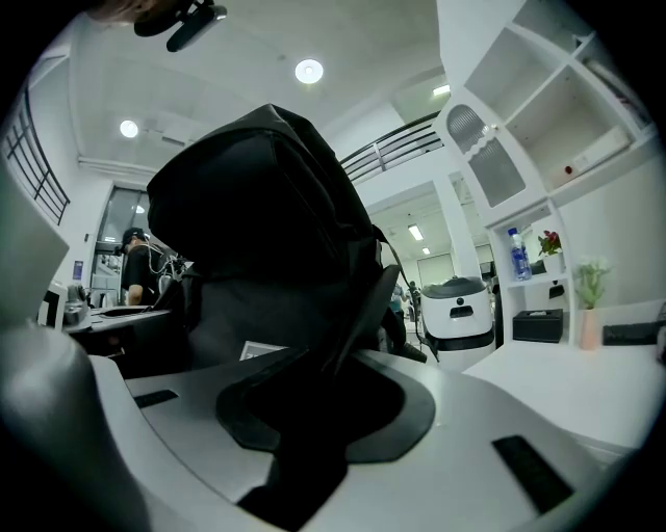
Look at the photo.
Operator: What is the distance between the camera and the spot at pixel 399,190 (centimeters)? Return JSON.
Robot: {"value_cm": 196.8}
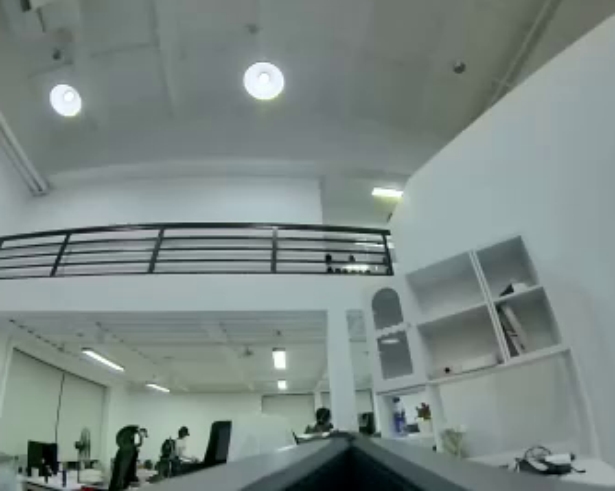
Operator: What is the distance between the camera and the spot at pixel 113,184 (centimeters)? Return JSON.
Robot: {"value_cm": 427.3}
